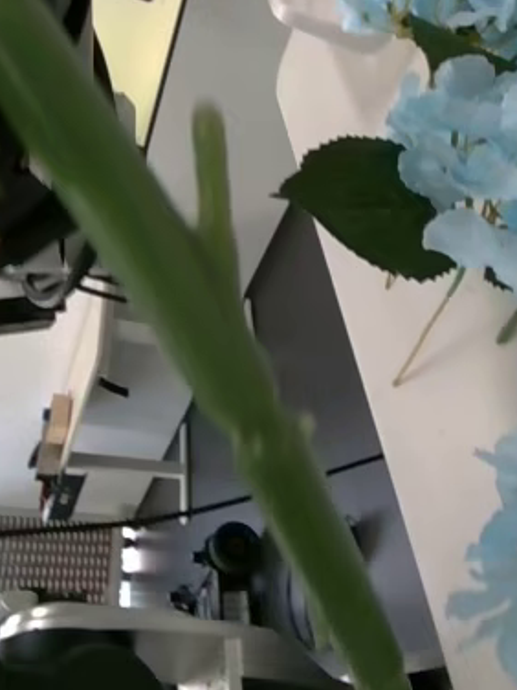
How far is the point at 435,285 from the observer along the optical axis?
531 mm

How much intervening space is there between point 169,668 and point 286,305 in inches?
97.71

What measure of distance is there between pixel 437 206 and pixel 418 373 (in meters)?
0.209

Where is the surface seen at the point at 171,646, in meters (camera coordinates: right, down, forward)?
(-0.063, 0.220, 0.555)

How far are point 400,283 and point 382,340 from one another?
0.051m

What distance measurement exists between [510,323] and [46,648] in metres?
0.360

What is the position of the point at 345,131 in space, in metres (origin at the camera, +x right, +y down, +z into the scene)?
(0.092, -0.226, 0.740)

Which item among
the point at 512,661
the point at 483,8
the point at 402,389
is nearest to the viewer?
the point at 512,661

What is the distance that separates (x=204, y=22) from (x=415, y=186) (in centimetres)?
216.2

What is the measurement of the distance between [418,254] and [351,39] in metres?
0.356

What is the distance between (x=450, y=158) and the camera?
32.9cm

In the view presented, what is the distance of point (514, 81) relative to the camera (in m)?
0.366

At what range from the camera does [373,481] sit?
2104 millimetres

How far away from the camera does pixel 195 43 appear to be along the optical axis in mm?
2323

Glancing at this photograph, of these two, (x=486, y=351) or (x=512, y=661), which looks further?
(x=486, y=351)

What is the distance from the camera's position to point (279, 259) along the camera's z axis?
3.222 metres

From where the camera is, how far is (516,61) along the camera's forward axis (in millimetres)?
424

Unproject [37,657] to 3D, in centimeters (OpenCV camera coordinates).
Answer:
(-13.9, 19.6, 48.2)

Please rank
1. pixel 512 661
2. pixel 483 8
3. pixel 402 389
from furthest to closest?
pixel 402 389 > pixel 483 8 > pixel 512 661

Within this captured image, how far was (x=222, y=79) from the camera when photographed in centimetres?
246.0

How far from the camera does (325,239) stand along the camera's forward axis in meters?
0.748

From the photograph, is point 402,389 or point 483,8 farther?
point 402,389
